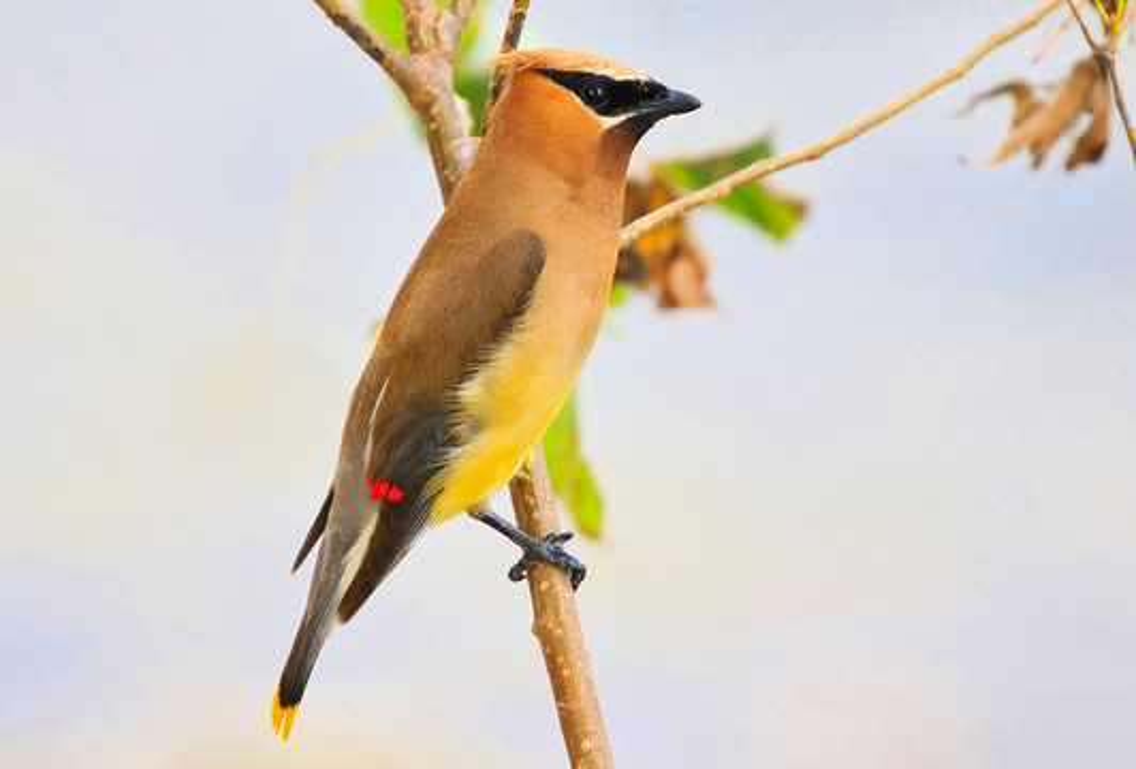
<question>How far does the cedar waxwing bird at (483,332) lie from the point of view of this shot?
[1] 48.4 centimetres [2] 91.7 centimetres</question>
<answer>1</answer>
